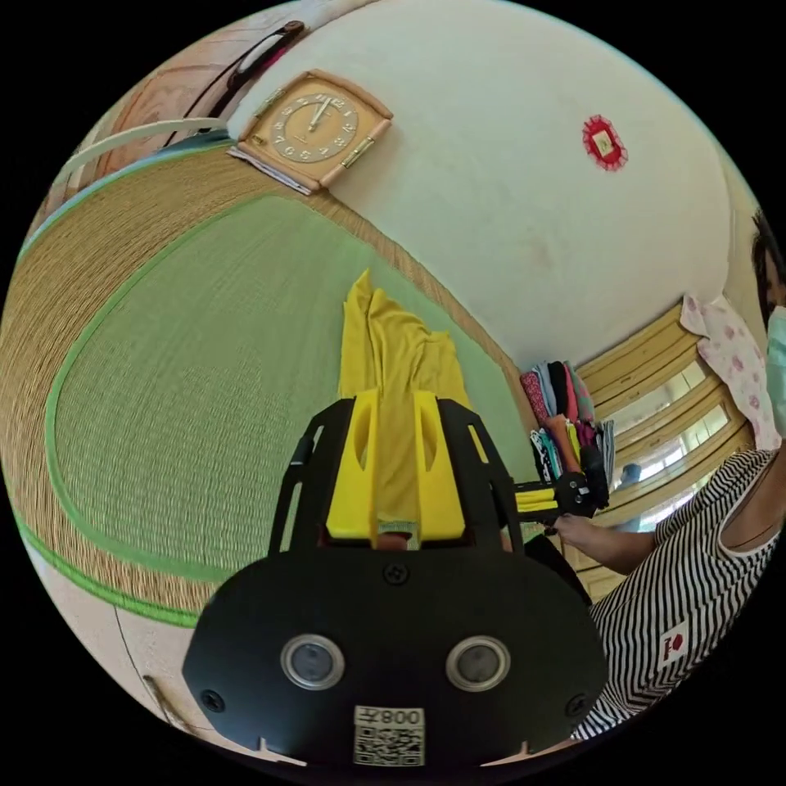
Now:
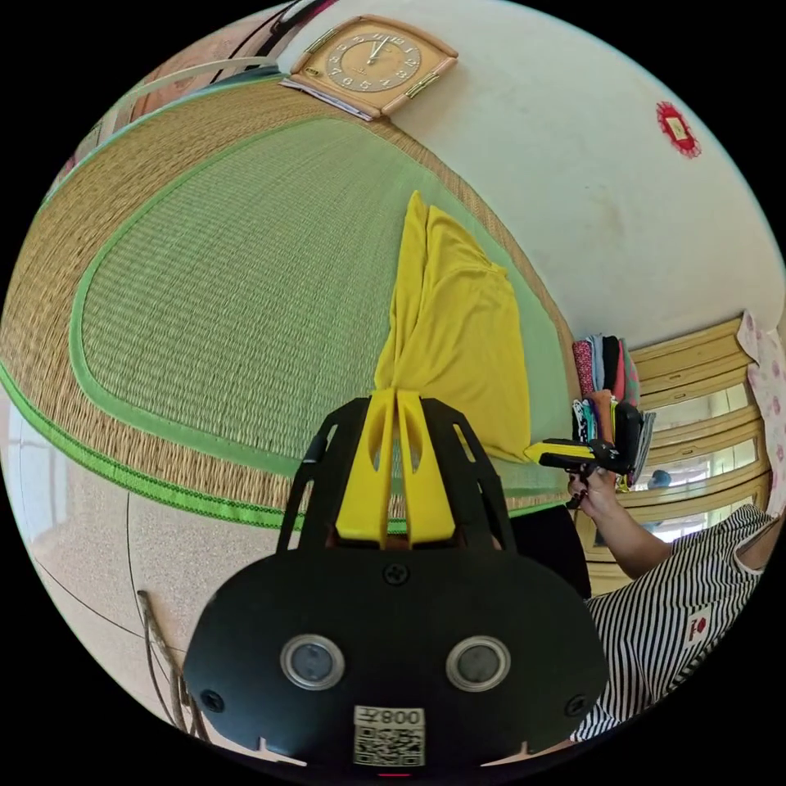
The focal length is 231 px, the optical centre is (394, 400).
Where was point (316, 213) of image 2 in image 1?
[261, 312]
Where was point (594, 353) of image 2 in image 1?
[541, 381]
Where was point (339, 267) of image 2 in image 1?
[287, 368]
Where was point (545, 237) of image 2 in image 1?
[480, 286]
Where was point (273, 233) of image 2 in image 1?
[223, 341]
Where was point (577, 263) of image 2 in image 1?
[512, 303]
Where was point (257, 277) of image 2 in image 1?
[214, 391]
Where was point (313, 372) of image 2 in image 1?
[276, 476]
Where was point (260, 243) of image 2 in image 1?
[213, 353]
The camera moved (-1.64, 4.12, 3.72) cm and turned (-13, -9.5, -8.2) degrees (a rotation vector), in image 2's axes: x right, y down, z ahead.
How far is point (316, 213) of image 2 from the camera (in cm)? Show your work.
Match in image 1: (261, 312)
Lens distortion: too large to triangulate
Estimated depth ≈ 25.8 cm
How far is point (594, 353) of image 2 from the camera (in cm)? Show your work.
Match in image 1: (541, 381)
Lens distortion: too large to triangulate
Estimated depth ≈ 111.9 cm
